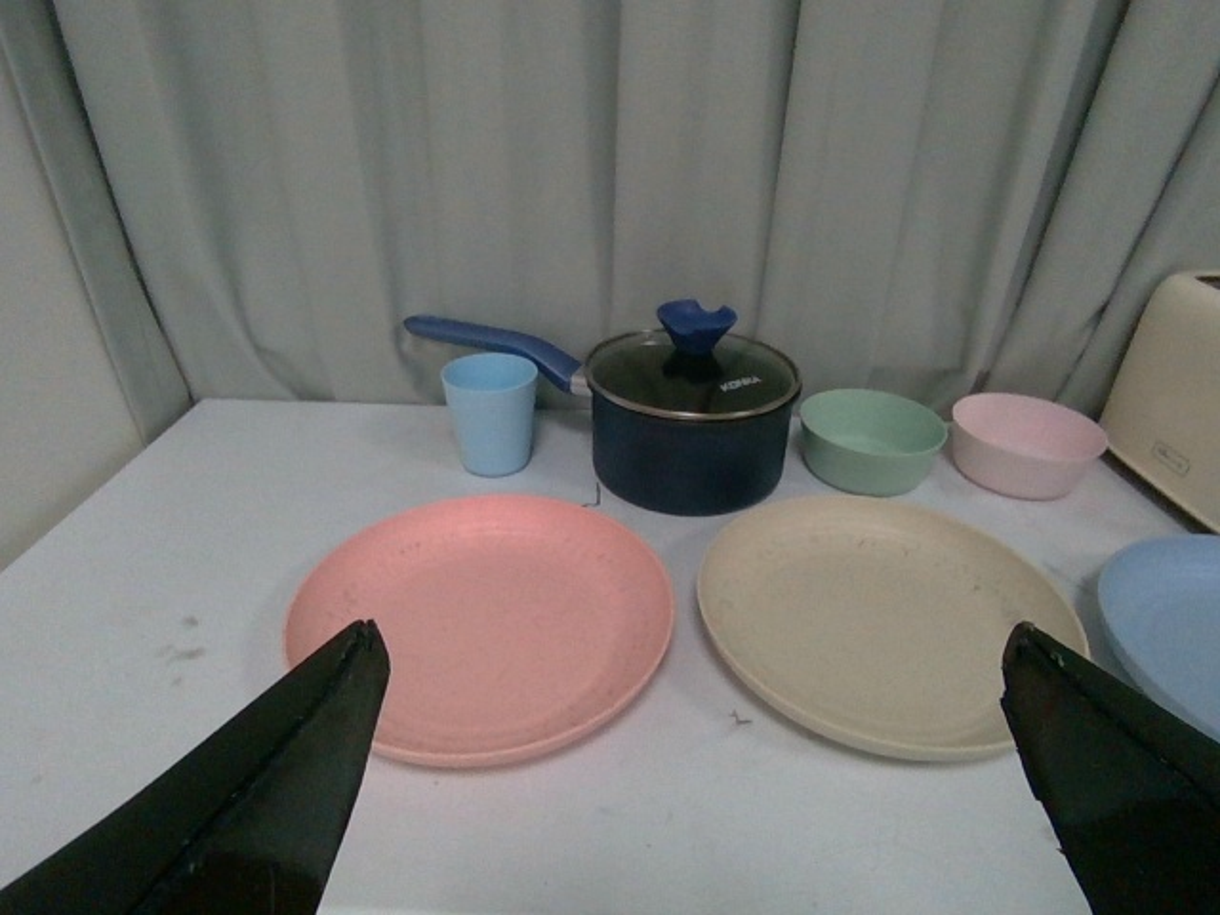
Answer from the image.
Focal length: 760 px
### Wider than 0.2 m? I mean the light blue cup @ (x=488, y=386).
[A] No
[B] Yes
[A]

